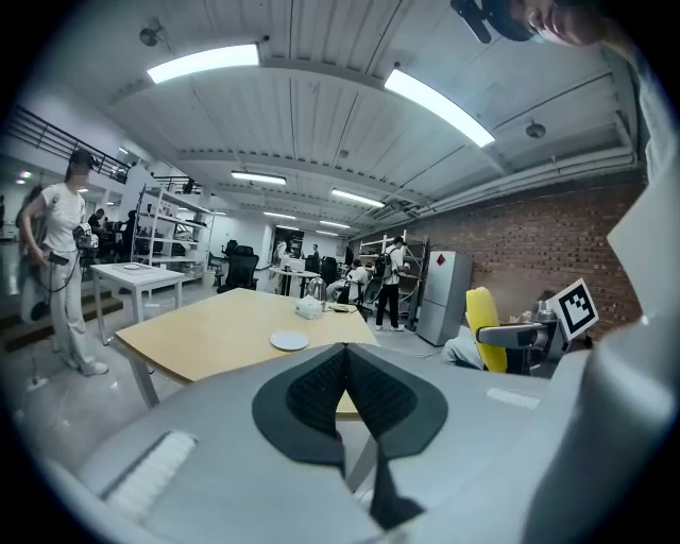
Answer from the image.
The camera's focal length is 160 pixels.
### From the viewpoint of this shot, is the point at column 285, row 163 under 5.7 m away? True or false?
true

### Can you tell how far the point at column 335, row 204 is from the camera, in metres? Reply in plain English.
Seen from the camera, the point at column 335, row 204 lies at a depth of 4.66 m.

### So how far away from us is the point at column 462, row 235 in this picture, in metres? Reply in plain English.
By my estimate, the point at column 462, row 235 is 2.51 m from the camera.

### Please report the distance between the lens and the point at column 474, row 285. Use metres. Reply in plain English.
Measured from the camera, the point at column 474, row 285 is 2.18 m away.

